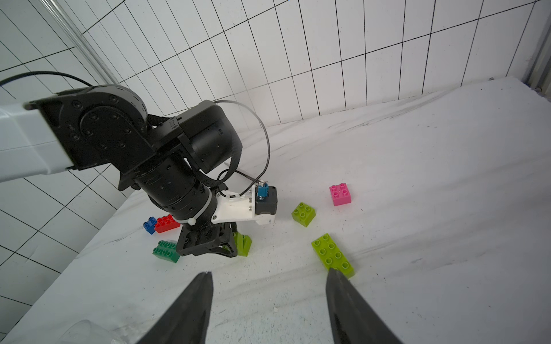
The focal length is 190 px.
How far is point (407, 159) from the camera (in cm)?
38.6
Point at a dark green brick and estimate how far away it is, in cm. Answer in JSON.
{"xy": [165, 250], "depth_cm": 41.4}
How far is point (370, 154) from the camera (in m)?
0.432
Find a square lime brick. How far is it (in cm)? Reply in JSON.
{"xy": [302, 213], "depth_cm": 36.1}
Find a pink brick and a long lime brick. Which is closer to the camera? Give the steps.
Pink brick: pixel (340, 194), depth ≈ 36.2 cm
Long lime brick: pixel (331, 254), depth ≈ 29.2 cm
Depths: 29.2 < 36.2
Answer: long lime brick
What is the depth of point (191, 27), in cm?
55.3
